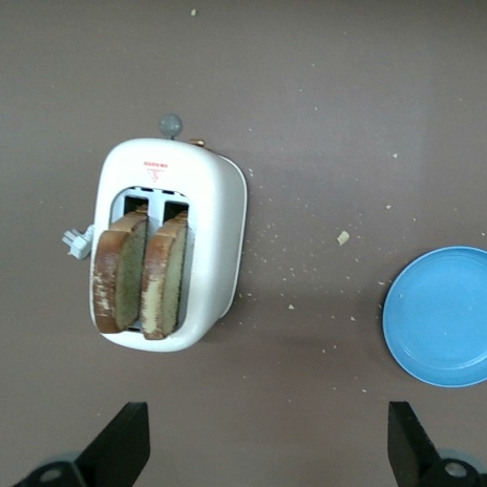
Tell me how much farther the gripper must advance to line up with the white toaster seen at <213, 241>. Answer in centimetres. 25.7
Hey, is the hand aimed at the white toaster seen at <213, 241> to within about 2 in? nope
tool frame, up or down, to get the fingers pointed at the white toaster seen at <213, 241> up
